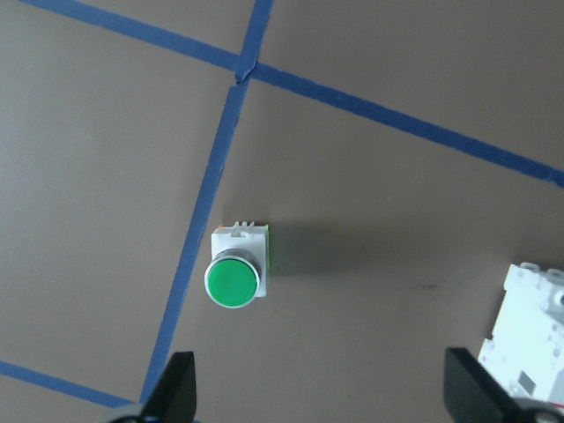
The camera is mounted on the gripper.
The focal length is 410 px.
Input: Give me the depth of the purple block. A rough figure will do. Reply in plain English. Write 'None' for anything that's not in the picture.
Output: None
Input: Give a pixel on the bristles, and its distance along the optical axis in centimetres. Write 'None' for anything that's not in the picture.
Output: None
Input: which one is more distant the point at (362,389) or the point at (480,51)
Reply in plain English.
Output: Between the point at (362,389) and the point at (480,51), the object deeper in the scene is the point at (362,389).
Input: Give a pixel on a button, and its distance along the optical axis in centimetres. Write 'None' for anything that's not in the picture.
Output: (233,280), 20 cm
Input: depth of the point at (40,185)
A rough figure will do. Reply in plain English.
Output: From the look of it, the point at (40,185) is 25 cm from the camera.
